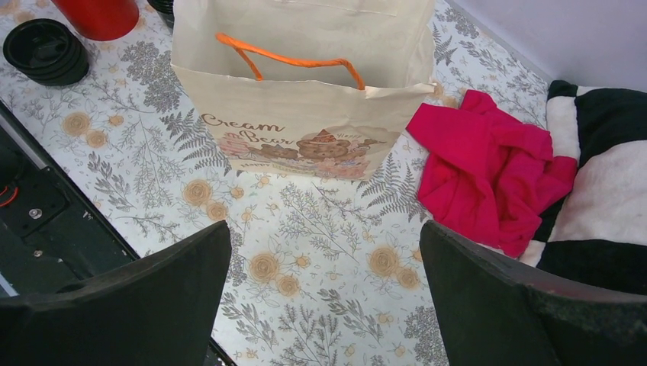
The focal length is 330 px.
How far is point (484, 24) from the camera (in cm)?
63.9
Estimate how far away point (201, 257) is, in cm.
11.4
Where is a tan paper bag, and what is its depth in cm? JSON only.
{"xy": [297, 121], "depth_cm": 30.4}
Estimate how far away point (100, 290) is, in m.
0.073
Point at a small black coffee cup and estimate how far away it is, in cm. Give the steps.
Pixel: (43, 49)
Endpoints: (26, 75), (69, 31)
Size in the image = sqrt((69 - 26)^2 + (75 - 31)^2) = 62 px
Real size: about 8.6 cm
Depth = focal length * real size / size in the image = 330 * 8.6 / 62 = 45.8 cm
